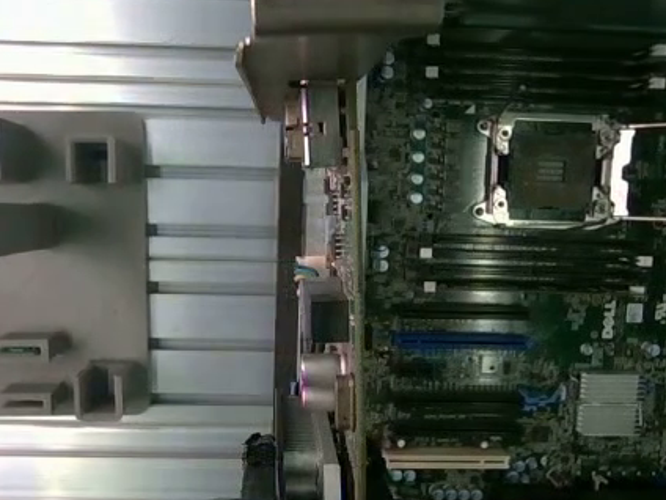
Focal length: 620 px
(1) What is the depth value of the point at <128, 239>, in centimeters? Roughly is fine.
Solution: About 41 cm from the camera.
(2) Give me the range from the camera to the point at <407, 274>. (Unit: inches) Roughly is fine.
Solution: 16 in.
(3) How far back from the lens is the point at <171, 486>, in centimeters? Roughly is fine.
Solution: 43 cm, roughly.
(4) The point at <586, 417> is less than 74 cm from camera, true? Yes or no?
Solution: Yes.
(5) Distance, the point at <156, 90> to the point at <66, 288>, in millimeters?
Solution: It comes to 147 mm.
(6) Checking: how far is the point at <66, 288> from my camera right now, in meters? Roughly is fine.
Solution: About 0.41 m.
